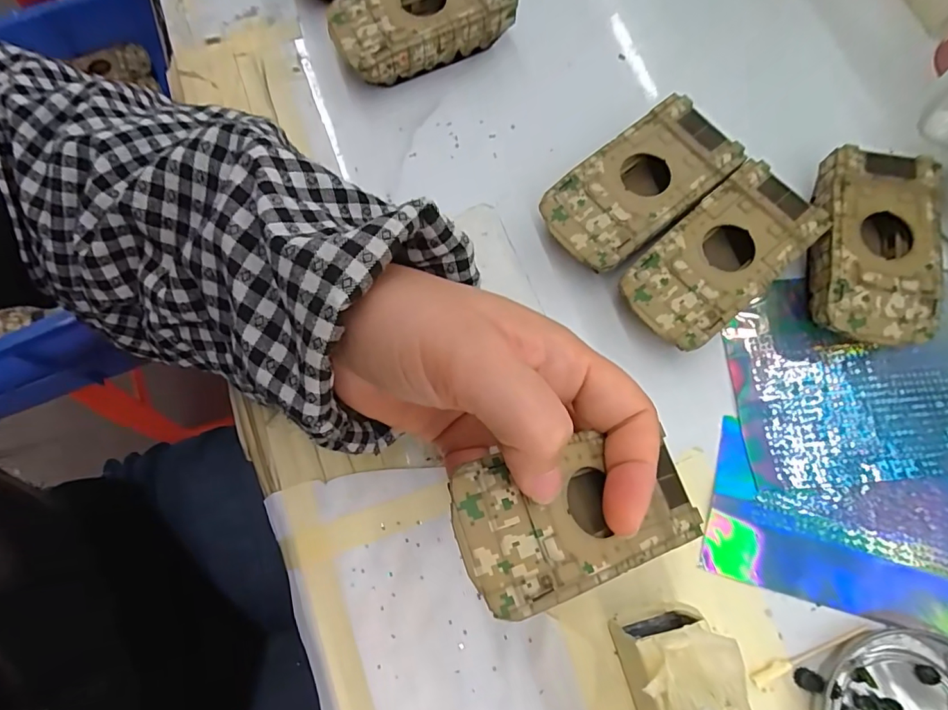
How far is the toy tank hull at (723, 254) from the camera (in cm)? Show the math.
Endpoints: (646, 326), (793, 191)
Physical span ≈ 9.8 cm
Apparent span = √((793 - 646)² + (326 - 191)²) = 200 px
Focal length ≈ 480 px
Depth = focal length · physical span / apparent span = 480 · 9.8 / 200 = 23.5 cm
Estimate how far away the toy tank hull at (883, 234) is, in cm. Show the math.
Endpoints: (876, 152), (876, 347)
Physical span ≈ 9.5 cm
Apparent span = 347 - 152 = 195 px
Depth = focal length · physical span / apparent span = 480 · 9.5 / 195 = 23.4 cm
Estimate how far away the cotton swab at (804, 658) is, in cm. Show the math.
Endpoints: (758, 689), (869, 624)
Physical span ≈ 5.6 cm
Apparent span = √((869 - 758)² + (689 - 624)²) = 129 px
Depth = focal length · physical span / apparent span = 480 · 5.6 / 129 = 20.8 cm
